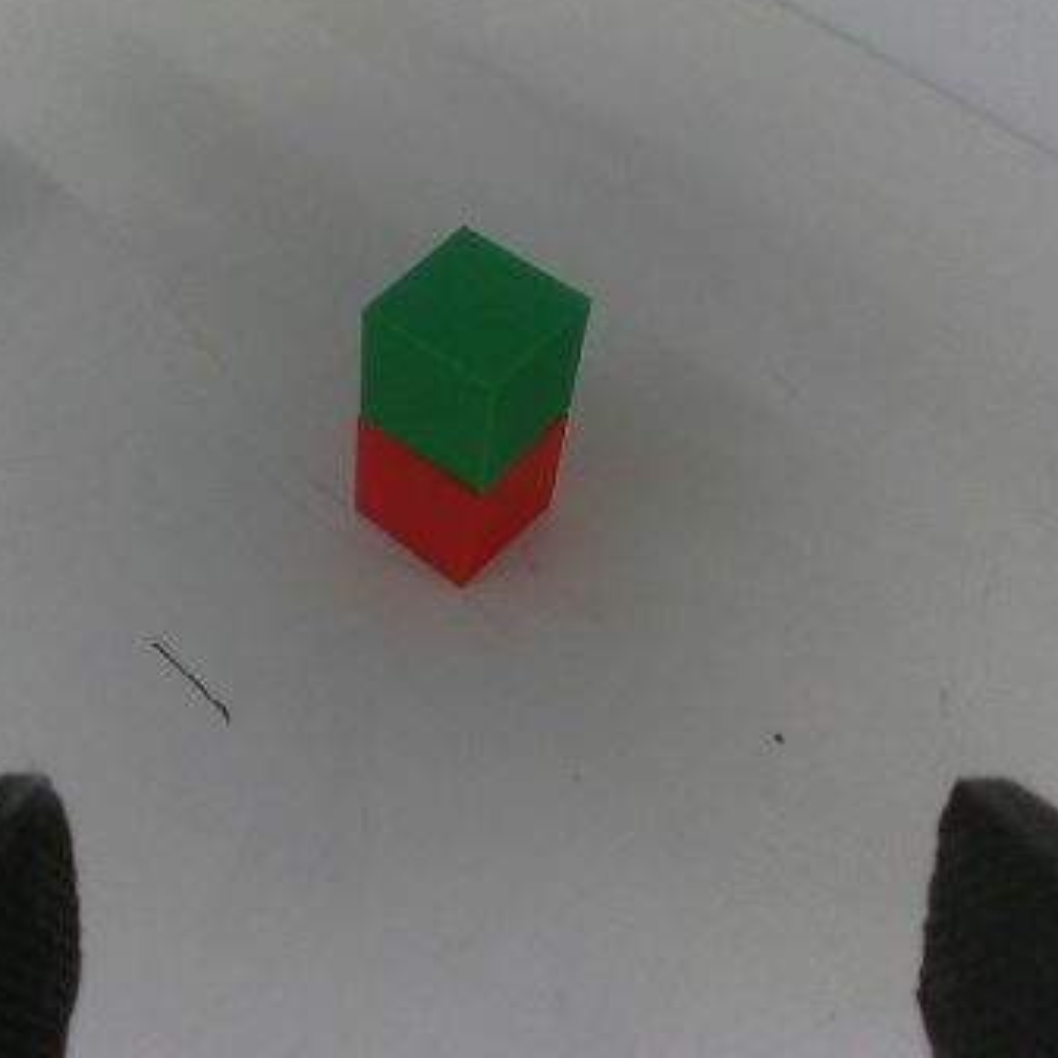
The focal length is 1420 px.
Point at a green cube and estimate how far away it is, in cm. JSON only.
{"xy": [478, 321], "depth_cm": 41.5}
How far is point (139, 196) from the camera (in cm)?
58.1
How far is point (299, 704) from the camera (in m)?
0.45
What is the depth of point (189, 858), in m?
0.42
